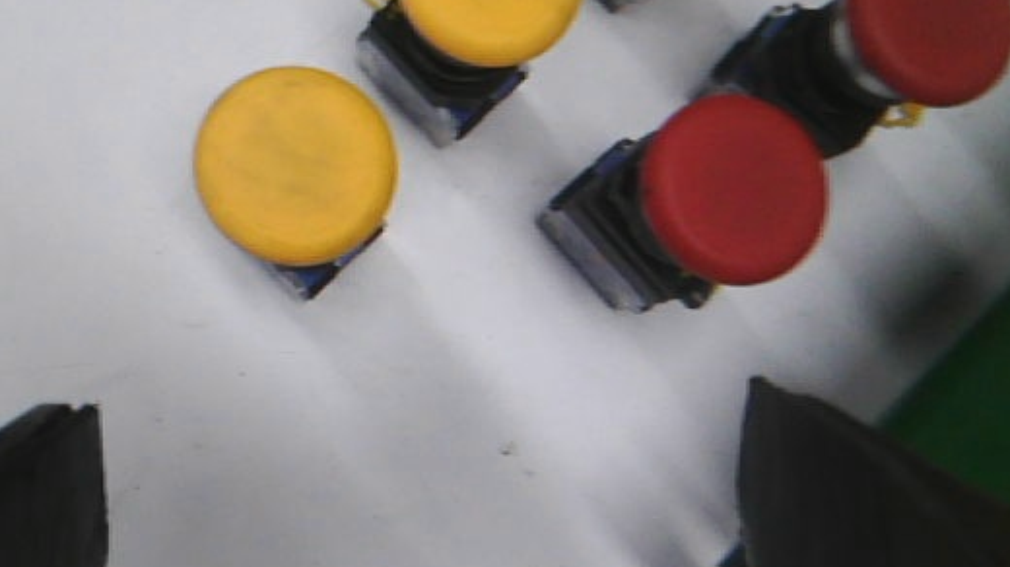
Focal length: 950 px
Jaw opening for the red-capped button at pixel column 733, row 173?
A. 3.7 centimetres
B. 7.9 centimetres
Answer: A. 3.7 centimetres
